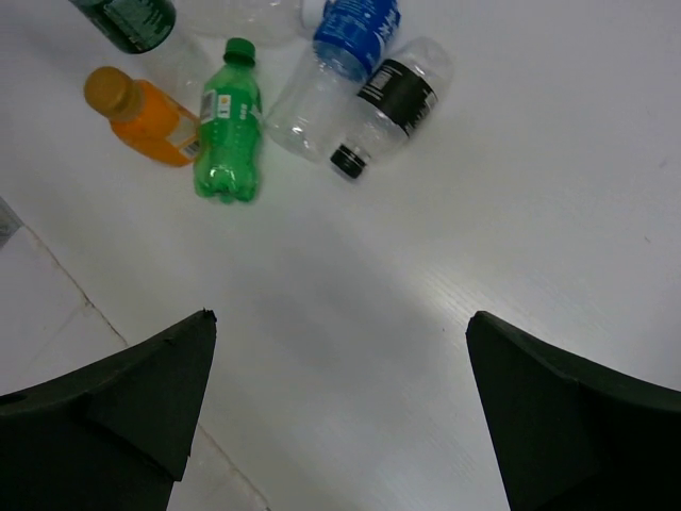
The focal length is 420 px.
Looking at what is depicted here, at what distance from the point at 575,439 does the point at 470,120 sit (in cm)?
37.0

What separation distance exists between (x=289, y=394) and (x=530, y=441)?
1.079ft

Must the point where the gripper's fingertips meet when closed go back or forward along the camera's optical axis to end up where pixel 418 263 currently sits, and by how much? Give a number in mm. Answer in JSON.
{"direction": "forward", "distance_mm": 246}

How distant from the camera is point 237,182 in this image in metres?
0.39

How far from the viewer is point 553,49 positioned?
39.6 centimetres

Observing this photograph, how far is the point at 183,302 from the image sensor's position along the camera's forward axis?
43.1 cm

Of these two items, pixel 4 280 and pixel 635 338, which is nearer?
pixel 635 338

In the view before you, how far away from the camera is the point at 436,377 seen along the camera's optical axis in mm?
381

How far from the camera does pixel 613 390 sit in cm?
7.8

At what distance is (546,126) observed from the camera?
0.39 m

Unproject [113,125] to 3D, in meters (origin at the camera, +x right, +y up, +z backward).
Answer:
(-0.208, 0.120, -0.367)

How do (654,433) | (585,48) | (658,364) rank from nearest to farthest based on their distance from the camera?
(654,433) < (658,364) < (585,48)

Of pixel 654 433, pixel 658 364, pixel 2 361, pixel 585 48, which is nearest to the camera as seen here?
pixel 654 433

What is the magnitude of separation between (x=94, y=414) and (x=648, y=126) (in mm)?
461

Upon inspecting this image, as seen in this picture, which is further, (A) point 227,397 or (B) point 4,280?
(B) point 4,280

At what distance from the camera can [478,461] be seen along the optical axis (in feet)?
1.20

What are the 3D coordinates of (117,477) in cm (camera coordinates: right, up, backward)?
(-4.8, -4.5, -8.6)

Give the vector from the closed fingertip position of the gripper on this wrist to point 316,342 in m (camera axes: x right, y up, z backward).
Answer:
(-0.028, -0.057, -0.254)

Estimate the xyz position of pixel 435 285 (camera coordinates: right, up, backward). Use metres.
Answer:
(0.081, -0.023, -0.390)

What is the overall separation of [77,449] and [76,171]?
1.623ft

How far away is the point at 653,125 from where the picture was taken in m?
0.37

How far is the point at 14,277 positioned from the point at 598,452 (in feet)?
1.89

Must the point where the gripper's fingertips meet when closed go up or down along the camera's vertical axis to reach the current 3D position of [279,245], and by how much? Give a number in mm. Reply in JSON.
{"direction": "up", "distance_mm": 37}

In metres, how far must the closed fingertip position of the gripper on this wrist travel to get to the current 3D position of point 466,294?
0.26

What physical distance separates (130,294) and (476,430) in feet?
1.22

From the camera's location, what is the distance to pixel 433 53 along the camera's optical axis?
38.2cm

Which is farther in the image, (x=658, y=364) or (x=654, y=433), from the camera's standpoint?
(x=658, y=364)
